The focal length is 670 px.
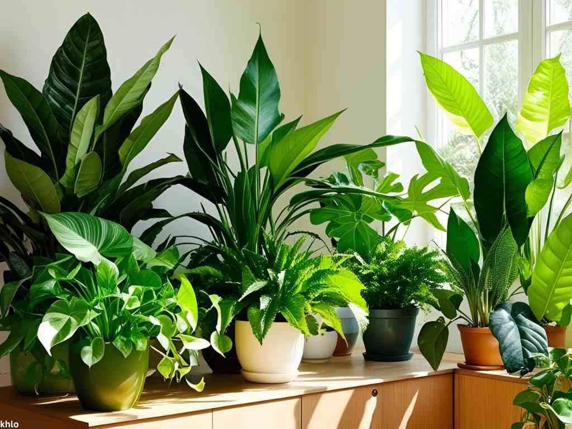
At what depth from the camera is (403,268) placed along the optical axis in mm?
2072

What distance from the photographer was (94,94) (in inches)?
72.4

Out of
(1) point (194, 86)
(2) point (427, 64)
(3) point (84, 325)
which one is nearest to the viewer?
(3) point (84, 325)

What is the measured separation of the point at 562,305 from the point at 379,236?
0.60 metres

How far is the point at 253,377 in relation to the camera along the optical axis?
5.72ft

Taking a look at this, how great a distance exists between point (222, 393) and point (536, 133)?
4.00ft

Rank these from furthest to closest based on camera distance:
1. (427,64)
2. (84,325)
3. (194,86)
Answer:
(194,86)
(427,64)
(84,325)

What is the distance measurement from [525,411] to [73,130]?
1291 millimetres

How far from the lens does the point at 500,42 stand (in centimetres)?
248

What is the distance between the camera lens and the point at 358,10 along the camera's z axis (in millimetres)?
2658

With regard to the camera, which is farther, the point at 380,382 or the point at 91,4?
the point at 91,4

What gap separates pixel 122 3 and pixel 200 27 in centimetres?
32

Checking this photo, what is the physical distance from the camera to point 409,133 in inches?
103

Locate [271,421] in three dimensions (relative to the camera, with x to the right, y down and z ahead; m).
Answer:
(-0.03, 0.49, 1.59)

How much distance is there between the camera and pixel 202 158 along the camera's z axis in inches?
76.9

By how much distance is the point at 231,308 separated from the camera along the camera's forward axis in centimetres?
165

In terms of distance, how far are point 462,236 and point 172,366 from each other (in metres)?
0.96

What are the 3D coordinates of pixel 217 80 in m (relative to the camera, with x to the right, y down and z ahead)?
(-0.25, -0.50, 2.49)

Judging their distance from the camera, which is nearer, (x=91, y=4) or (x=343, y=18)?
(x=91, y=4)

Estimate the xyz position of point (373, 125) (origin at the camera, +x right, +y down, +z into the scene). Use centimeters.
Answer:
(34, -34, 259)

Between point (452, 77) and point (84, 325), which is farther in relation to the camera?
point (452, 77)

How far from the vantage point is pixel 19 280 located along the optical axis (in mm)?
1523

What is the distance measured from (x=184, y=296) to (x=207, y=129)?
2.00 feet
